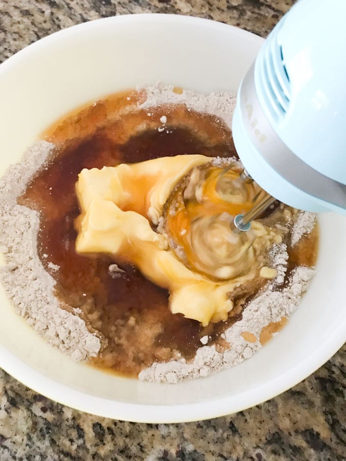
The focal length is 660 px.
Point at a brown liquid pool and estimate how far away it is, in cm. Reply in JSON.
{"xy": [90, 278], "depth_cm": 47.0}
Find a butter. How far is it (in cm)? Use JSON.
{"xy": [136, 238], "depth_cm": 46.3}
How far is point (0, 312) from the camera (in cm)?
43.6
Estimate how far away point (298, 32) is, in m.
0.314
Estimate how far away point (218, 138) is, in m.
0.510
